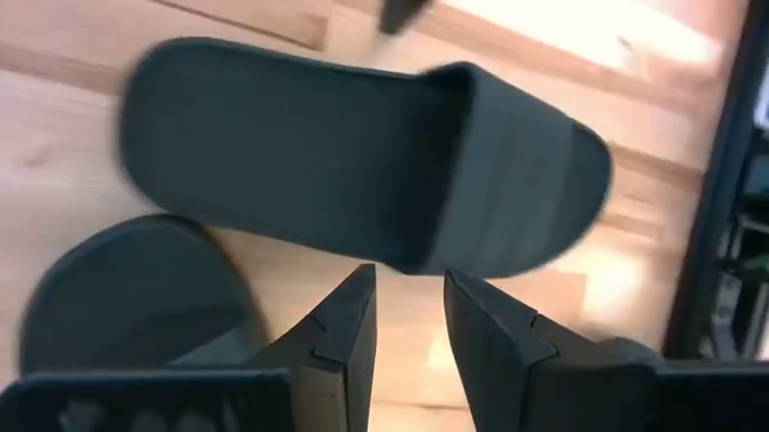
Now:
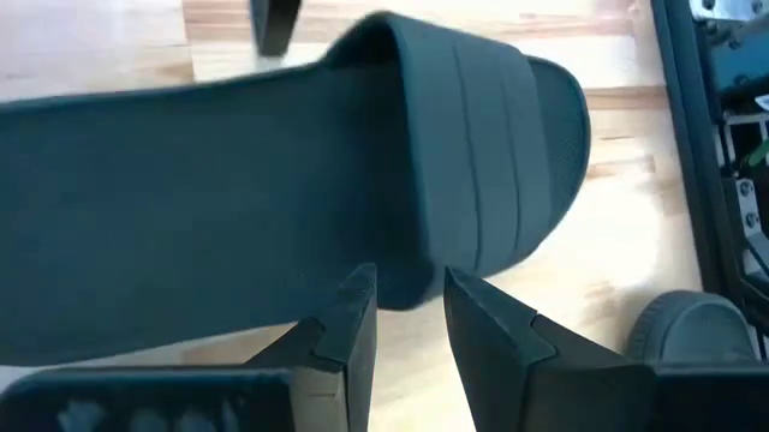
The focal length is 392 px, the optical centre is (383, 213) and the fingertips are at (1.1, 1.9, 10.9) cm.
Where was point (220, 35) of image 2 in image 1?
[355, 4]
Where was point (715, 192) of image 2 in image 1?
[705, 277]
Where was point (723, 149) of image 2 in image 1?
[729, 245]
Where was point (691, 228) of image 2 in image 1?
[672, 299]
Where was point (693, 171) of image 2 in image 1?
[697, 253]
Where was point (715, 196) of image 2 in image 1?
[703, 280]
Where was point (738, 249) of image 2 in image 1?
[702, 330]
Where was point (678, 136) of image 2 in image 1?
[696, 219]
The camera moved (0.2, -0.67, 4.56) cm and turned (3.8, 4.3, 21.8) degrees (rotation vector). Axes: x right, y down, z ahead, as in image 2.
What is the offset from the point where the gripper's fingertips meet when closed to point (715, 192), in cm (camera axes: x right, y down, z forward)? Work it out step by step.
In image 1: (705, 277)
Lens distortion: small
With the camera's turn undone = (705, 277) rotated by (-3.8, -4.3, -21.8) degrees = (665, 186)
Shift in x = 665 - 715 = -50 px
Pixels from centre = 665 - 383 = 282 px
Depth = (focal length * move right - pixels from centre * move ahead) / shift = (392 * 0.2 - 282 * 4.56) / (-50) = (78.4 - 1285.92) / (-50) = -1207.52 / (-50) = 24.2 cm
Right of the camera ~ 20.9 cm
Down from the camera ~ -1.3 cm
From the fingertips = (right, down, depth) - fingertips = (20.9, -1.3, 24.2) - (1.1, 1.9, 10.9) = (19.8, -3.2, 13.3) cm
Is that point where the fingertips would close? no
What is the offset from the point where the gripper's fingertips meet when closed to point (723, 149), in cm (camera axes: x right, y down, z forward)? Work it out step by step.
In image 1: (729, 245)
Lens distortion: small
With the camera's turn undone = (729, 245) rotated by (-3.8, -4.3, -21.8) degrees = (672, 150)
Shift in x = 672 - 723 = -51 px
Pixels from centre = 672 - 383 = 289 px
Depth = (focal length * move right - pixels from centre * move ahead) / shift = (392 * 0.2 - 289 * 4.56) / (-51) = (78.4 - 1317.84) / (-51) = -1239.44 / (-51) = 24.3 cm
Right of the camera ~ 21.5 cm
Down from the camera ~ -4.0 cm
From the fingertips = (right, down, depth) - fingertips = (21.5, -4.0, 24.3) - (1.1, 1.9, 10.9) = (20.4, -5.9, 13.4) cm
Is that point where the fingertips would close? no
